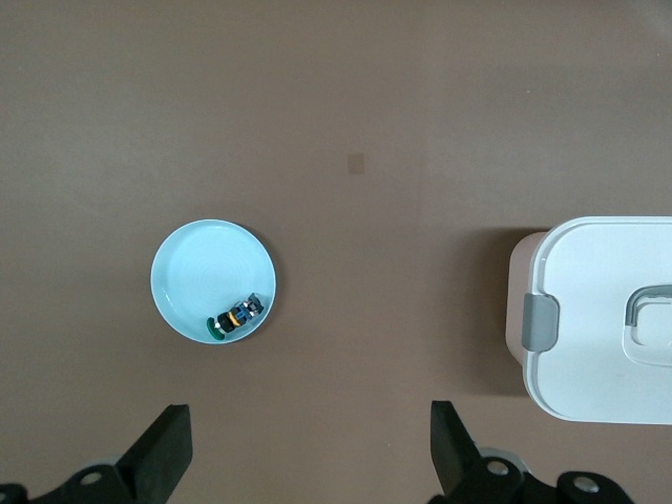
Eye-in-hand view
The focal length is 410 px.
Report the point-to-point distance between point (x=350, y=145) and point (x=443, y=275). (in centimeters) Number only.
23.5
Report the point-to-point distance between point (x=407, y=473) and point (x=626, y=174). (in centimeters) Number only.
55.5
Report the point-to-point distance between point (x=137, y=481) and point (x=246, y=81). (in centimeters) Number only.
57.1
Distance of point (x=350, y=145) from the lens, in centimeters? Number only.
58.8
In this picture, how far from the camera is point (x=137, y=481), in centimeters? Number only.
11.2
Estimate the distance from the camera to point (x=246, y=81). (in centimeters) Number only.
58.2
Estimate depth: point (x=443, y=275). (in centimeters) Number only.
60.4
For this image, is point (x=407, y=473) less than 100 centimeters away from the camera? Answer yes or no.
yes
